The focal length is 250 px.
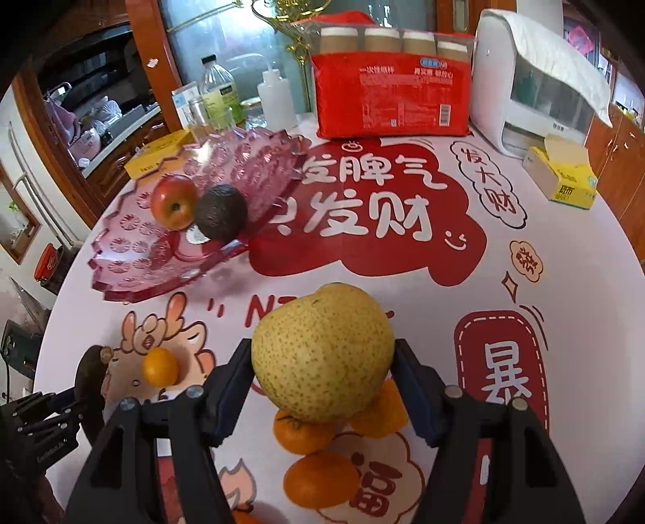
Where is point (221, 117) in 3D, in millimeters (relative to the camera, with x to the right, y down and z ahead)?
(-205, -324, 390)

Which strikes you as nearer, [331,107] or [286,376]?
[286,376]

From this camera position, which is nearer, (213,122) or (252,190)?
(252,190)

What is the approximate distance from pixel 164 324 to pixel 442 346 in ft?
0.844

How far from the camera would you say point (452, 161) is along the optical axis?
309mm

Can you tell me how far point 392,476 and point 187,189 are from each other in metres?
0.343

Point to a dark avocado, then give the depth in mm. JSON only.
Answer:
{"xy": [221, 212], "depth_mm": 215}

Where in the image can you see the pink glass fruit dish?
[133, 277]

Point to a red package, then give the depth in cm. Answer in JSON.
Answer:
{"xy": [393, 96], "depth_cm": 29.2}

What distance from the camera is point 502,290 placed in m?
0.190

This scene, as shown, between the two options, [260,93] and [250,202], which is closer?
[250,202]

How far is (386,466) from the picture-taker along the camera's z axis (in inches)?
5.11

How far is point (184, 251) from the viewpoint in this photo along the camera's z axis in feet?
0.845

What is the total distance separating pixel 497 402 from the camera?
0.456 ft

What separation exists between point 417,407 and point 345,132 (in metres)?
0.387

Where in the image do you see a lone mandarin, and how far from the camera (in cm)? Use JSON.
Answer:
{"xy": [161, 366], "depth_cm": 16.1}

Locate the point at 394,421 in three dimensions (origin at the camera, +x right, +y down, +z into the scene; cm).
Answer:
(4.2, 8.5, 12.4)

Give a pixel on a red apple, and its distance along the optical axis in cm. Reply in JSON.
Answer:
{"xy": [173, 201], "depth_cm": 24.1}

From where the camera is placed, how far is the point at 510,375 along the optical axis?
148 millimetres

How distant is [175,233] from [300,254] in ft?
0.596

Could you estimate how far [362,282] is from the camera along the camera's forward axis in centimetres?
21.3

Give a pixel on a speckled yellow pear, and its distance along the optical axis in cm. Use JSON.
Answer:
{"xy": [322, 355], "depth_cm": 8.5}

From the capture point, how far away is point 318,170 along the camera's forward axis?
31.6cm
